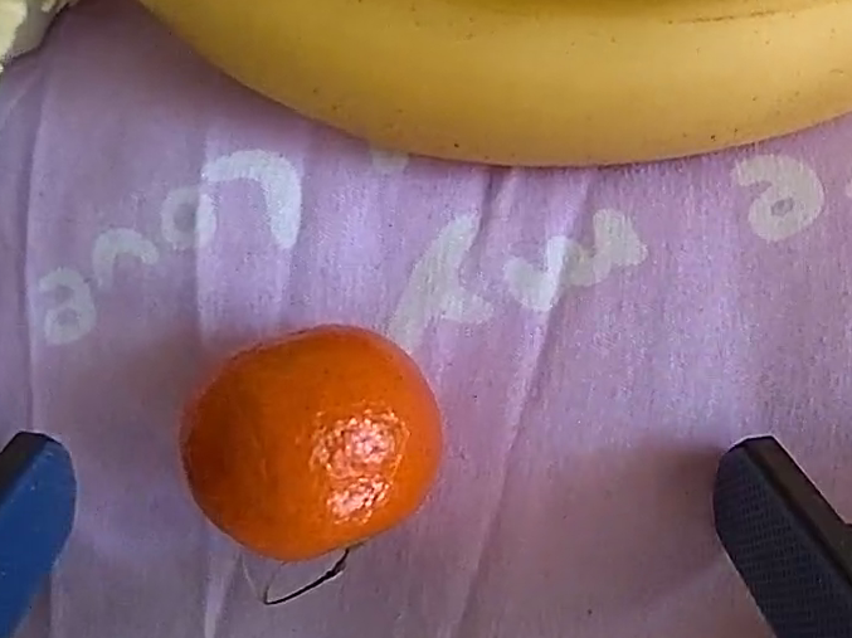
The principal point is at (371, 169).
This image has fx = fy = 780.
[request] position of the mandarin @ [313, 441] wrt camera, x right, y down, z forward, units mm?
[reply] (-9, 29, 95)
